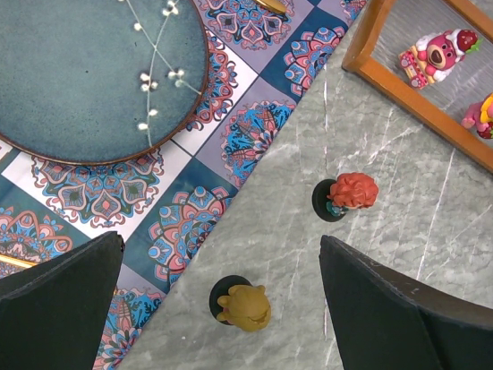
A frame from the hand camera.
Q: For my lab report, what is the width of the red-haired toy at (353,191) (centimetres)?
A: about 3.3 centimetres
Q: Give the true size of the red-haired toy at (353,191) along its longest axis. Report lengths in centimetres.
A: about 6.8 centimetres
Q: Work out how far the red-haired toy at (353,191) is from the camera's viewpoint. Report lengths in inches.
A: about 13.1 inches
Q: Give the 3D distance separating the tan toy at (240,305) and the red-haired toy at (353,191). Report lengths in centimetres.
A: about 15.0 centimetres
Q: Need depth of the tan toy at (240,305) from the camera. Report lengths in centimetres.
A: about 29.1 centimetres
